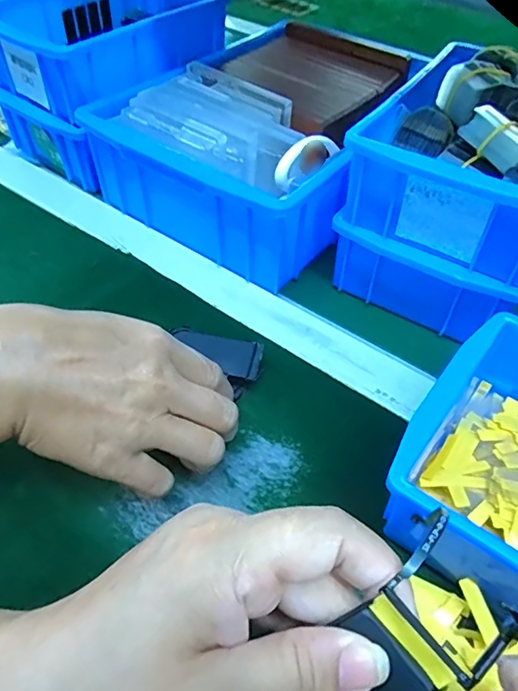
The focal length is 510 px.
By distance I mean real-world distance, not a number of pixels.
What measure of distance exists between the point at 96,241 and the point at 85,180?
0.263 feet

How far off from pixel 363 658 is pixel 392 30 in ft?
2.891

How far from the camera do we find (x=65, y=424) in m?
0.217

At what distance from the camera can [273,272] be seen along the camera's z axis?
373mm

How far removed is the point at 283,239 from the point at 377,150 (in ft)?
0.275

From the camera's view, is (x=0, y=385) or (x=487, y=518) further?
(x=487, y=518)

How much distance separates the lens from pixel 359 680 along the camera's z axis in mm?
146

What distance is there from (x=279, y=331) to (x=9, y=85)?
336 millimetres

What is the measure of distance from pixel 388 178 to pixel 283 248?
0.085 metres

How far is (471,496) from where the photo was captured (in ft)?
0.847

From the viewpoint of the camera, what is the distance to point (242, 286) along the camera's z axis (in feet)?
1.274

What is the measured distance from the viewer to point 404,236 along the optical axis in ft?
1.075

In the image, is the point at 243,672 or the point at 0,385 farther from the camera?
the point at 0,385

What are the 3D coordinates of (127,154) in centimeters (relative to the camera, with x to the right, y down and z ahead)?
(-9.8, -14.2, 38.3)

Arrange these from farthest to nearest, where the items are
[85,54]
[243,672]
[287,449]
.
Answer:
[85,54] → [287,449] → [243,672]

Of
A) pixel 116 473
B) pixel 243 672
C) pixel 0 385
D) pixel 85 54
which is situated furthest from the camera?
pixel 85 54

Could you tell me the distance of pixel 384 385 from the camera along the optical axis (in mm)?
335

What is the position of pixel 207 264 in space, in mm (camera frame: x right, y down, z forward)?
(-41, -64, 405)

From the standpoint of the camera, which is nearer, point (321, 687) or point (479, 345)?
point (321, 687)

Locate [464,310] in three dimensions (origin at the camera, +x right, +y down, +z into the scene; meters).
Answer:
(0.136, -0.023, 0.340)

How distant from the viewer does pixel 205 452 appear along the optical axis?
0.248 m

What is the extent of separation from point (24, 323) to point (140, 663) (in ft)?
0.460

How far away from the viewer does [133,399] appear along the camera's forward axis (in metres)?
0.228
